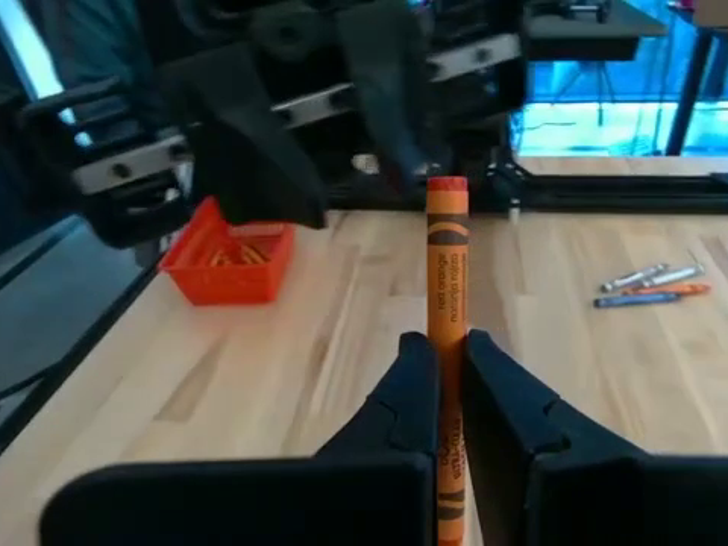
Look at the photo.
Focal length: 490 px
The z-distance from the camera to the orange paper-wrapped crayon at (446, 273) is 10.0 centimeters.
Between the point at (38, 395) and the point at (106, 498), the greater distance from the camera belongs to the point at (38, 395).
The distance of the point at (184, 513) from the orange paper-wrapped crayon at (446, 273) is about 7.3 centimeters.
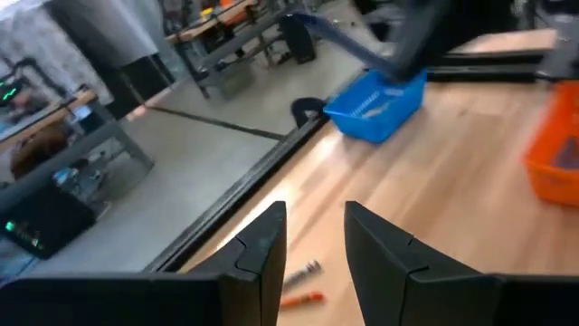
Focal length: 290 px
The z-distance from the camera to the grey crayon at (306, 270) is 34.9 centimeters.
Between the point at (318, 122) and the orange crayon at (303, 299), the greater distance from the camera belongs to the point at (318, 122).
The distance of the orange crayon at (303, 299) from the grey crayon at (306, 270) is about 3.6 centimeters.
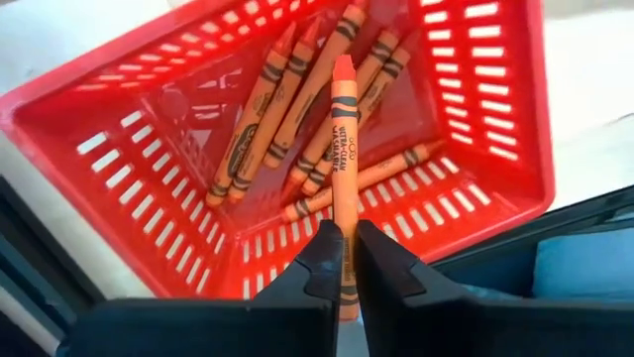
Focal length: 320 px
The z-distance from the camera to the red basket at (149, 198) is 13.0 centimeters.
Between the point at (181, 199) and the point at (167, 65), the greater distance from the camera belongs to the point at (181, 199).
The distance of the point at (181, 199) from the red basket at (149, 198) is about 1.9 centimeters.
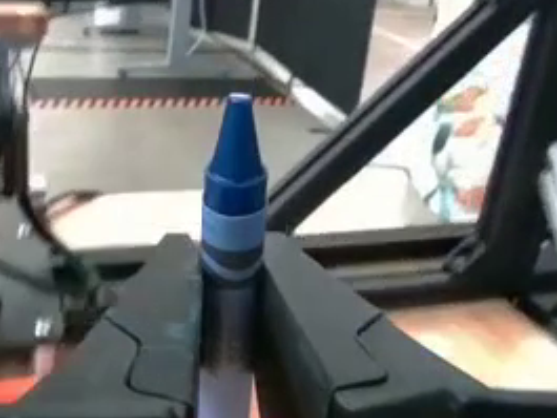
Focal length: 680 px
The z-distance from the camera to the blue crayon at (230, 198) is 8.7 centimeters.
Between the point at (362, 320) and the point at (488, 232), the greater distance from the camera belongs to the point at (488, 232).
The distance of the point at (137, 314) from the blue crayon at (230, 198) is about 2.0 centimeters.
